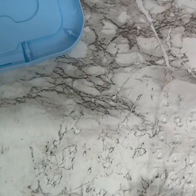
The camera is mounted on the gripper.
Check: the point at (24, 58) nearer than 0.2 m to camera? no
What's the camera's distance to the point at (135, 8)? 0.266 m
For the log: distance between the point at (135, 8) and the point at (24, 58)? 0.142 m
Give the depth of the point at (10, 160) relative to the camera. 0.235 m
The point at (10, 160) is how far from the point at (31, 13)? 0.150 m
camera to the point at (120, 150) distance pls 0.239 m
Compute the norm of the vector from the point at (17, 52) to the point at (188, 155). 0.218 m
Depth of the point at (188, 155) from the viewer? 0.241 m
